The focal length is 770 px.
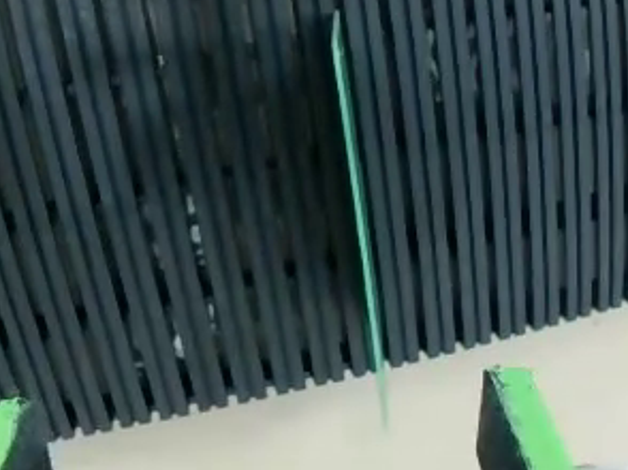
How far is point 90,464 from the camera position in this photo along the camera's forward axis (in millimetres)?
314

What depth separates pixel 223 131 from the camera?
261 mm

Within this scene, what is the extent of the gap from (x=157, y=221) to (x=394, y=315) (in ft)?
0.323

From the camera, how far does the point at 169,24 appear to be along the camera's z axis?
244 mm

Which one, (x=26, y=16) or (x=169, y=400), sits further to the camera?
(x=169, y=400)

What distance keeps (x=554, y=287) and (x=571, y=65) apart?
0.298 ft

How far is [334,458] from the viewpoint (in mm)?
340

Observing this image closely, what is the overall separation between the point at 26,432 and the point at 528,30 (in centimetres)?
22.1

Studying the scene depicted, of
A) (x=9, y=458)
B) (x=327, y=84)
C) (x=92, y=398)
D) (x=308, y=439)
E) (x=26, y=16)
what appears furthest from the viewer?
(x=308, y=439)

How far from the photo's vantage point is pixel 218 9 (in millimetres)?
247

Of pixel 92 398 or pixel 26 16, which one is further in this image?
pixel 92 398

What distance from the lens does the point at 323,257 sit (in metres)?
0.285

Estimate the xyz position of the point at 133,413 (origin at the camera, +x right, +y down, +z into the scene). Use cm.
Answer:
(-7.0, 7.0, 29.3)

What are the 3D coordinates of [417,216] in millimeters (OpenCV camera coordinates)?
(38, -7, 285)

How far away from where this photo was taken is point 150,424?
0.314m

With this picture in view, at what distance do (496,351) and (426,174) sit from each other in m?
0.101

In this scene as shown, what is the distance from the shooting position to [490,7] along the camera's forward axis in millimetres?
265

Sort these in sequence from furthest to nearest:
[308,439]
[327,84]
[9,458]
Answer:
[308,439] → [327,84] → [9,458]

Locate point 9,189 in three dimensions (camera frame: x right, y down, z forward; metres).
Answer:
(-0.105, -0.015, 0.252)

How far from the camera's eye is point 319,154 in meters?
0.271

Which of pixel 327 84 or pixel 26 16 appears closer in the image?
pixel 26 16

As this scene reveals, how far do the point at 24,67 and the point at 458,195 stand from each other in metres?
0.162

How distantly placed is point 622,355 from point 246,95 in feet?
0.743
